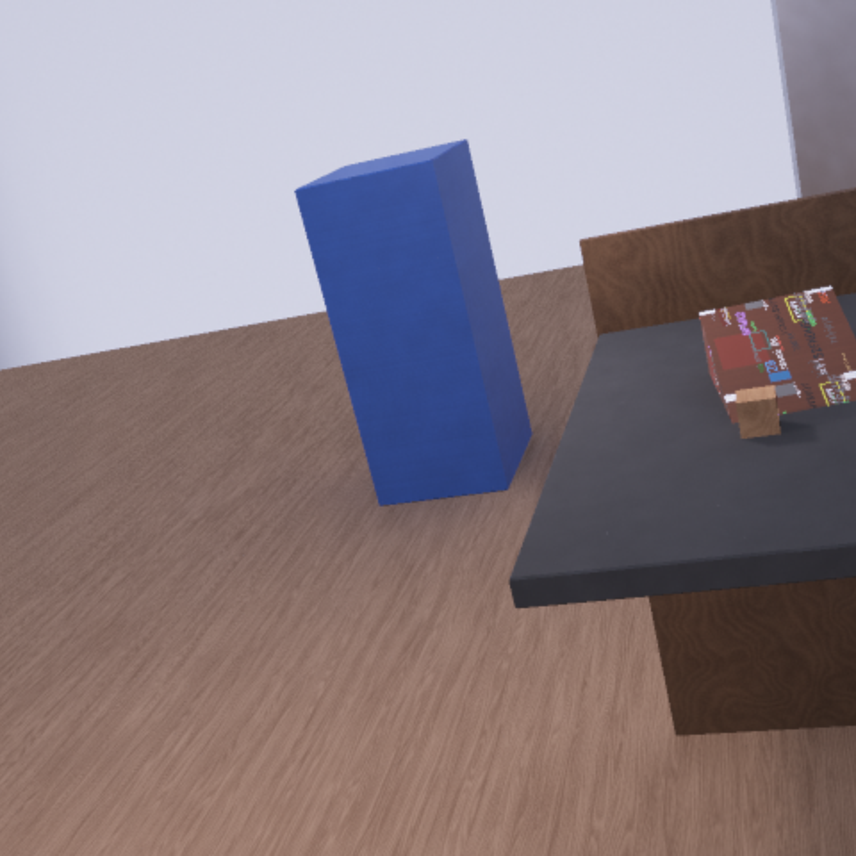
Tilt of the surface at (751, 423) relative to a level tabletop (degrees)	90 degrees
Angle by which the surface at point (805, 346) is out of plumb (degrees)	68 degrees
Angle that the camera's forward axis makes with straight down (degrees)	72 degrees
